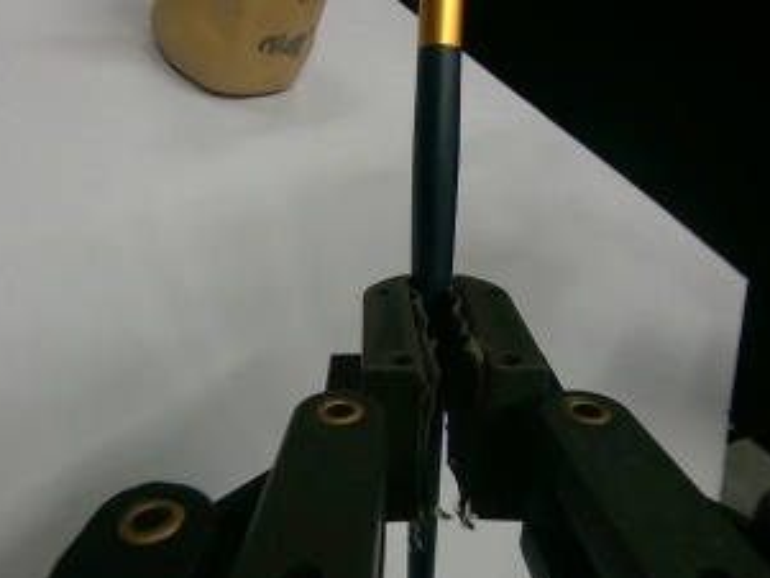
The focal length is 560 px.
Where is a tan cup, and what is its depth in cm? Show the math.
Location: (234, 44)
Edge pixels: (157, 48), (310, 48)
Apparent span = 310 - 157 = 153 px
Physical span ~ 7.9 cm
Depth = focal length * physical span / apparent span = 560 * 7.9 / 153 = 28.9 cm
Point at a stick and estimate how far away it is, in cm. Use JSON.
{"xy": [433, 164], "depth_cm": 8.6}
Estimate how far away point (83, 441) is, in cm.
15.2
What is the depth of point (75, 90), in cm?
24.2
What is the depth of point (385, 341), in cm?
7.9
